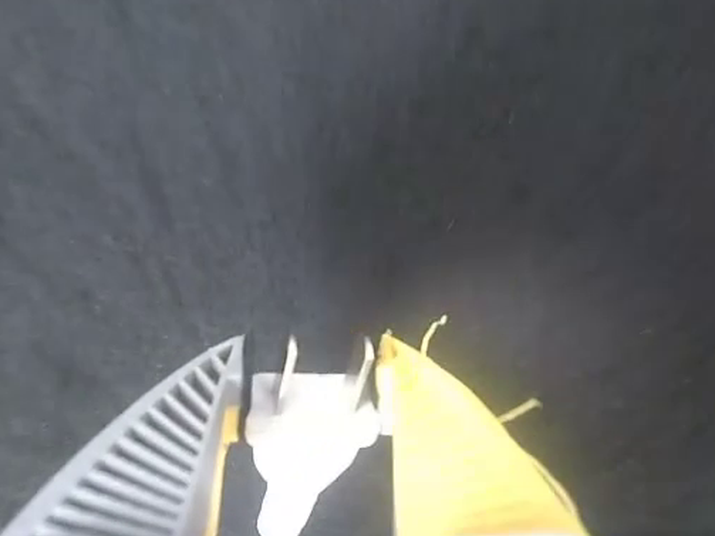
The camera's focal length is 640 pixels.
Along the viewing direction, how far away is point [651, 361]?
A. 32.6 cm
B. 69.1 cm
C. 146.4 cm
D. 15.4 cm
D. 15.4 cm
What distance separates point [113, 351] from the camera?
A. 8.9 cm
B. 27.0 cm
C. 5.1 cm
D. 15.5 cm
D. 15.5 cm
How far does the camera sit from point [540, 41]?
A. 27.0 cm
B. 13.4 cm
B. 13.4 cm
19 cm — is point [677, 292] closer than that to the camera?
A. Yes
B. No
A. Yes
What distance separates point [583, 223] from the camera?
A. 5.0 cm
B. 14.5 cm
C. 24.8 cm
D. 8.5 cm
B. 14.5 cm
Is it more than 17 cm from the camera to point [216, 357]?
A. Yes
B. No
B. No
